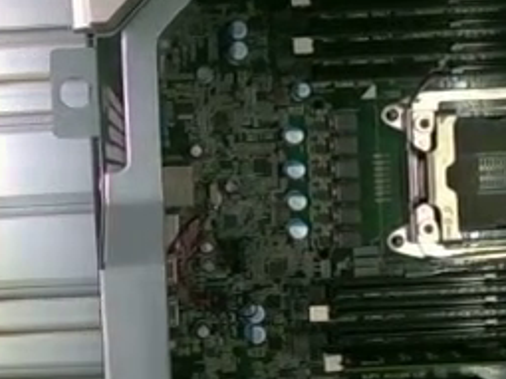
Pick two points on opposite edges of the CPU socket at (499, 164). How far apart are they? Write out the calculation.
Physical size ≈ 7.4 cm
Endpoints: (496, 87), (503, 256)
Size in pixels = √((503 - 496)² + (256 - 87)²) = 169 px
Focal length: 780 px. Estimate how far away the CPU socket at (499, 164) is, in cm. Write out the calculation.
Depth = focal length · physical size / size in pixels = 780 · 7.4 / 169 = 34.2 cm
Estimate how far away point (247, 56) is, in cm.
34.5
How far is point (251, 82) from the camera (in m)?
0.346
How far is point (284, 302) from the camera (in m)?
0.349
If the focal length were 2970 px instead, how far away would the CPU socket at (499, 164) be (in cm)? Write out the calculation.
Depth = focal length · physical size / size in pixels = 2970 · 7.4 / 169 = 130.0 cm
